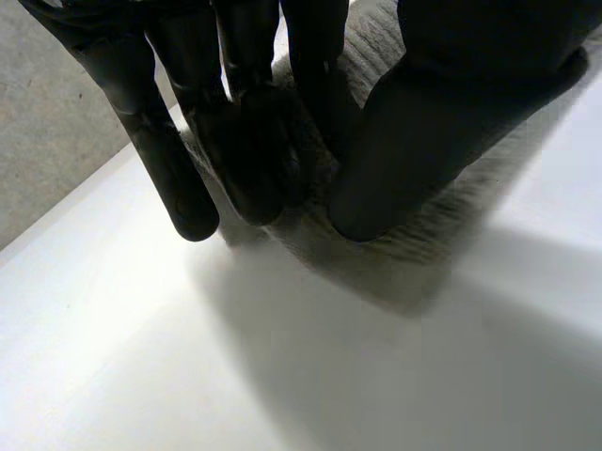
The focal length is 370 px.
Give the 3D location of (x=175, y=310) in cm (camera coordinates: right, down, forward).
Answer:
(-6.7, 4.4, 19.7)

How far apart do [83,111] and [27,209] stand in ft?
0.599

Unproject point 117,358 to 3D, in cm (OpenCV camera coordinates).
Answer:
(-9.8, 6.9, 19.5)

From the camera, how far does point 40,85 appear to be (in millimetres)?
557

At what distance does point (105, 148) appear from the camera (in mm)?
624

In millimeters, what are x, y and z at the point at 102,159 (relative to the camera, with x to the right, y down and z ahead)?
(-339, -118, 625)

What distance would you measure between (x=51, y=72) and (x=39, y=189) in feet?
0.598

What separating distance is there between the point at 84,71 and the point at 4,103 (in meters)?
0.121

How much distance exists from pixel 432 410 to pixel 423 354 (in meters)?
0.018

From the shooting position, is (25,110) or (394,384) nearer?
(394,384)

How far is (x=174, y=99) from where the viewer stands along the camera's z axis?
25.71 inches

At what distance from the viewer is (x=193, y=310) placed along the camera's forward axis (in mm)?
189

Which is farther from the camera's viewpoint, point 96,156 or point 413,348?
point 96,156

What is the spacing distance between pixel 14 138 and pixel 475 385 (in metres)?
0.688

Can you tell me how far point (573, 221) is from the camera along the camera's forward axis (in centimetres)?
13.1

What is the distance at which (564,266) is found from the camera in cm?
12.2

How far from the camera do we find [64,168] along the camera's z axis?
0.600m

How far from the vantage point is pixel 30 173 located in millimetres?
578

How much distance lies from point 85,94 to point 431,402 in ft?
2.201

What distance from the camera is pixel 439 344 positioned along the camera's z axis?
123 mm

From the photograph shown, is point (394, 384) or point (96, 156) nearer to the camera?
point (394, 384)
